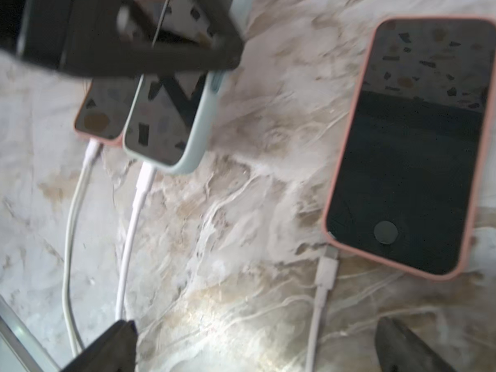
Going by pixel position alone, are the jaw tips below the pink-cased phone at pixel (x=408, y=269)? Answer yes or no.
Yes.

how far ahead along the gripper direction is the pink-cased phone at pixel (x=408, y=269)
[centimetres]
4.7

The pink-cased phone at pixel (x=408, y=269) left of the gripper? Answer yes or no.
No.

